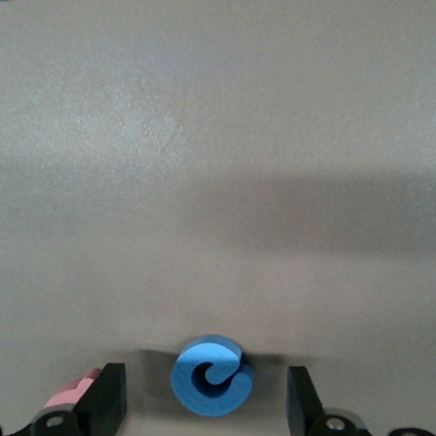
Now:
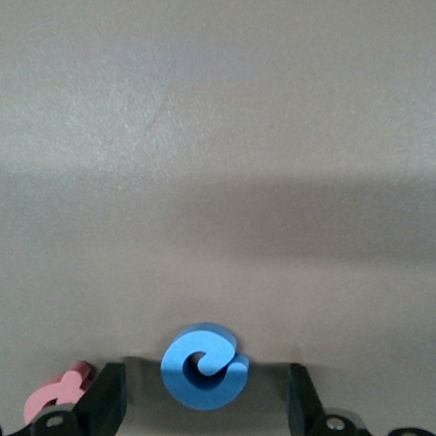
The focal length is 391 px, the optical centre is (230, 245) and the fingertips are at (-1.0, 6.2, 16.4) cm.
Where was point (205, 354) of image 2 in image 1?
[211, 364]
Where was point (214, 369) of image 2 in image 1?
[220, 378]
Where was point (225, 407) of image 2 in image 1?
[230, 413]
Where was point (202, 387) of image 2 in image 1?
[208, 394]
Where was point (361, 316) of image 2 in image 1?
[362, 310]
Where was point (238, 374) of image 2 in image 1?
[243, 384]
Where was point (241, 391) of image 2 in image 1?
[245, 399]
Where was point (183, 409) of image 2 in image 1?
[189, 413]
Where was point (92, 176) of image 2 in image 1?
[108, 173]
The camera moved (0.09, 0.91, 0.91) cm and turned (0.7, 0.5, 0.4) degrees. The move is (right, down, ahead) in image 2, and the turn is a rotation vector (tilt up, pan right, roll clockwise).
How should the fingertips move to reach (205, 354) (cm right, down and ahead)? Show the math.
Match in image 1: (211, 364)
Lens distortion: small, but the point shifts too little to triangulate reliably
Depth ≈ 14.6 cm
Right of the camera = (x - centre x) * depth / focal length = (205 - 230) * 14.6 / 391 = -0.9 cm
Down from the camera = (y - centre y) * depth / focal length = (354 - 245) * 14.6 / 391 = 4.1 cm
From the fingertips = (right, down, depth) - fingertips = (-0.9, 4.1, 14.6) - (-1.0, 6.2, 16.4) = (0.1, -2.1, -1.8) cm
Is that point where the fingertips would close? no
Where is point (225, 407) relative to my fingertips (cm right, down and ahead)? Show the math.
Match in image 1: (230, 413)
Lens distortion: small
Without the rotation = (230, 413) rotated by (-0.7, -0.5, -0.4) degrees = (228, 419)
Parallax in y = 419 - 407 = 12 px
Pixels from centre = 419 - 245 = 174 px
Depth = (focal length * move down - pixels from centre * move ahead) / parallax = (391 * 0.91 - 174 * 0.91) / 12 = (355.81 - 158.34) / 12 = 197.47 / 12 = 16.5 cm
Right of the camera = (x - centre x) * depth / focal length = (225 - 230) * 16.5 / 391 = -0.2 cm
Down from the camera = (y - centre y) * depth / focal length = (407 - 245) * 16.5 / 391 = 6.8 cm
From the fingertips = (right, down, depth) - fingertips = (-0.2, 6.8, 16.5) - (-1.0, 6.2, 16.4) = (0.8, 0.6, 0.1) cm
Is that point where the fingertips would close? yes
